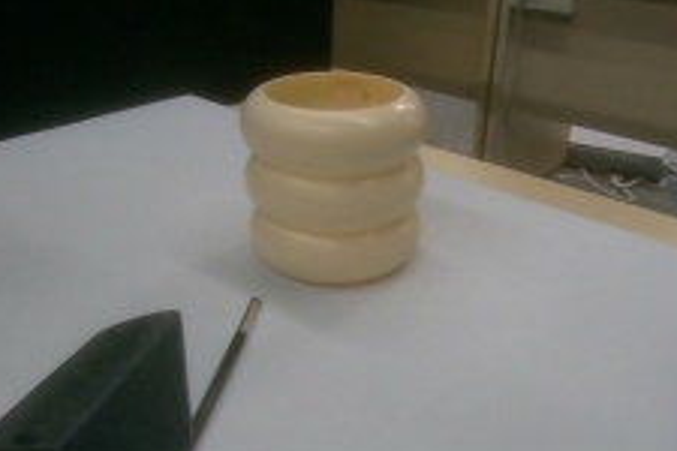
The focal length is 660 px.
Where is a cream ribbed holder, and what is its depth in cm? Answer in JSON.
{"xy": [332, 121], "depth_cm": 32.5}
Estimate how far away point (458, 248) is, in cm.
42.3
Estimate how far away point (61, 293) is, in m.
0.364
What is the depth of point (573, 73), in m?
1.763
